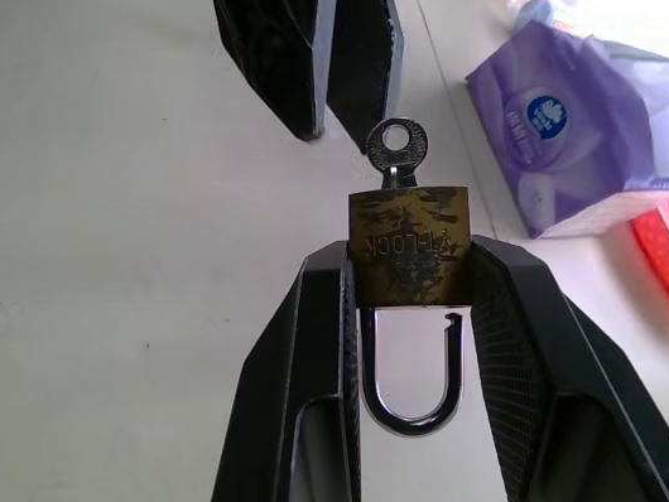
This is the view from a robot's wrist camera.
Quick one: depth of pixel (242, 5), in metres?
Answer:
0.095 m
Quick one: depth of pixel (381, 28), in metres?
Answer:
0.113 m
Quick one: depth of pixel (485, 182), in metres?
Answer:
0.297 m
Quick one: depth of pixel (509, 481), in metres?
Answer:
0.073 m
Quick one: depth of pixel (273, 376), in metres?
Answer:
0.065 m
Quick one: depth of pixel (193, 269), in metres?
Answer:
0.181 m
